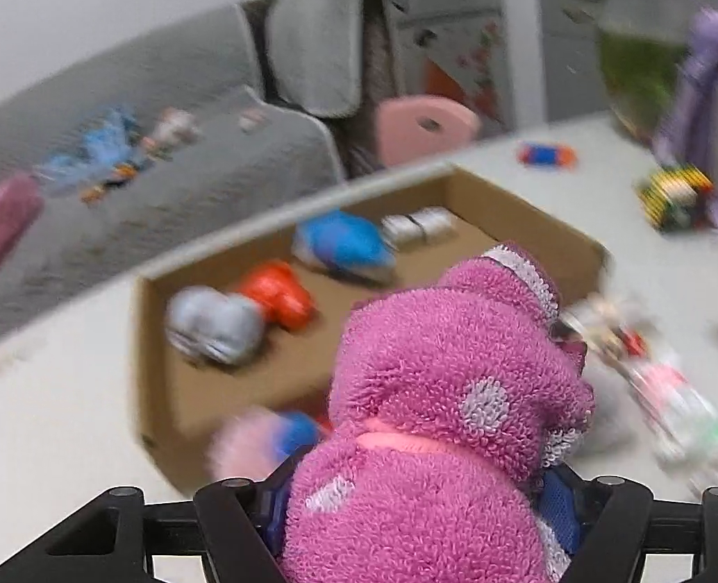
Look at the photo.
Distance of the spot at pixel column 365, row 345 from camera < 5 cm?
Nope
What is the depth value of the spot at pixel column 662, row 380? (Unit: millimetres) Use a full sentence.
The z-distance from the camera to the spot at pixel column 662, row 380 is 248 mm.
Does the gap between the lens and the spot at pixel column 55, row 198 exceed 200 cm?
Nope
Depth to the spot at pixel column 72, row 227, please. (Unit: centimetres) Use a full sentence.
From the viewpoint of this photo, the spot at pixel column 72, row 227 is 109.7 cm away.
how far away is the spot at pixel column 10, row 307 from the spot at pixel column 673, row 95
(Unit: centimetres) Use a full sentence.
Going straight from the spot at pixel column 673, row 95 to the spot at pixel column 10, row 307 covers 133.9 cm.
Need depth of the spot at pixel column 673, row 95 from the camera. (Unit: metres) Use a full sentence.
The spot at pixel column 673, row 95 is at a depth of 0.516 m.
